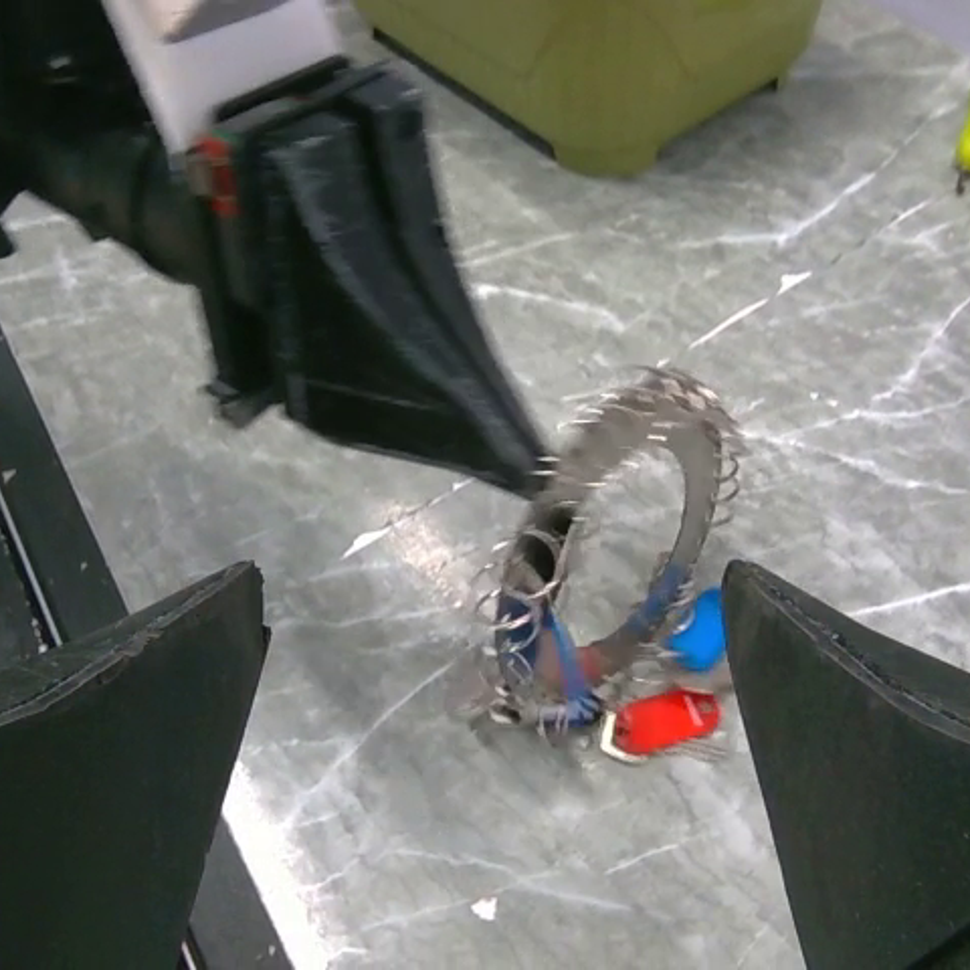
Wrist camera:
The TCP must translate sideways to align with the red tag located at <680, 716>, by 7.4 cm to the right.
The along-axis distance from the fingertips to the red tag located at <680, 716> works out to 5.9 cm.
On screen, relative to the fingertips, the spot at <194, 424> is higher.
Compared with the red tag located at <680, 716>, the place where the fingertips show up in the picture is higher.
